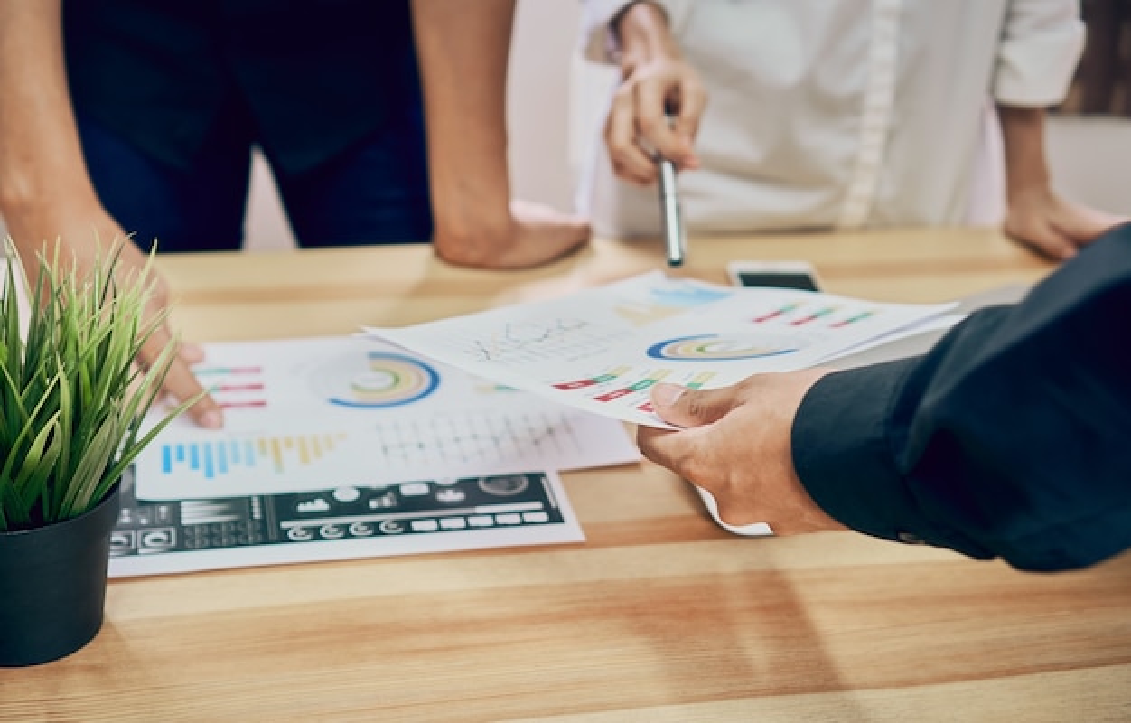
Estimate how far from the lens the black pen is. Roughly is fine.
It's about 5 ft away.

